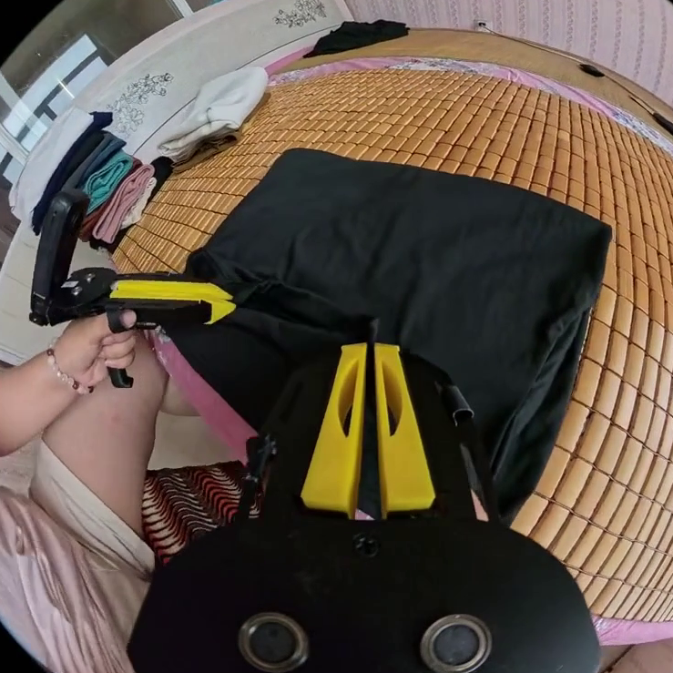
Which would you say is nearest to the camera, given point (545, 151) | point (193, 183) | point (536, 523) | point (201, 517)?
point (536, 523)

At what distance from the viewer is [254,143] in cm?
49.9

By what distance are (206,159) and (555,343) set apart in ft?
2.820

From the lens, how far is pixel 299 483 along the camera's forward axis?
0.061m

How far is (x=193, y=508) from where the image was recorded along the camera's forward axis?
0.340 meters

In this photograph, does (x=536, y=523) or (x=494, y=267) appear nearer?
(x=536, y=523)

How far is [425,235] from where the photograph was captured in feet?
0.819

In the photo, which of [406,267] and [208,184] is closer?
[406,267]

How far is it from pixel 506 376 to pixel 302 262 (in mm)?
244

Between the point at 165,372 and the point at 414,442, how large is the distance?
48.3 cm

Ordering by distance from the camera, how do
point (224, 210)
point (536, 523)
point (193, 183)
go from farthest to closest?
point (193, 183), point (224, 210), point (536, 523)

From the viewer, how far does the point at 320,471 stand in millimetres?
64

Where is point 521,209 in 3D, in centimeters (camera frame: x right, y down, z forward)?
(20.8, -15.0, 22.3)

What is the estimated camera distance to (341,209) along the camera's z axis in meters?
0.305

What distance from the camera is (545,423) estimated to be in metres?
0.154

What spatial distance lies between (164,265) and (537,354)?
1.926 ft

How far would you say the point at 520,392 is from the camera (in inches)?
6.54

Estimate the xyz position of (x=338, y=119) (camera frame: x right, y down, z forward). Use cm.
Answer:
(-0.9, -45.7, 42.9)

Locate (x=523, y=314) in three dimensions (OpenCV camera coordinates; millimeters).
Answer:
(165, -21, 188)

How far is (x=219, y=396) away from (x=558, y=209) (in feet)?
1.534

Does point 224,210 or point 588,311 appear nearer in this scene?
point 588,311

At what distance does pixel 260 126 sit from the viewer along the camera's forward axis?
1.757 feet

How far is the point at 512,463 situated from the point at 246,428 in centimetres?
26.2
